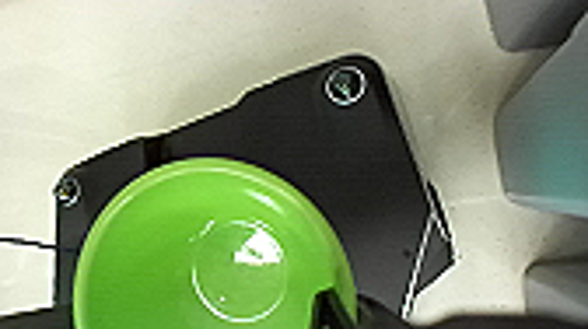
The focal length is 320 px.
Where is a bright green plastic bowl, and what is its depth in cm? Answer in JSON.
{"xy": [211, 253], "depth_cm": 17.2}
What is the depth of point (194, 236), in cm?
17.0
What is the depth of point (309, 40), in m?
0.763
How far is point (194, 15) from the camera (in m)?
0.925
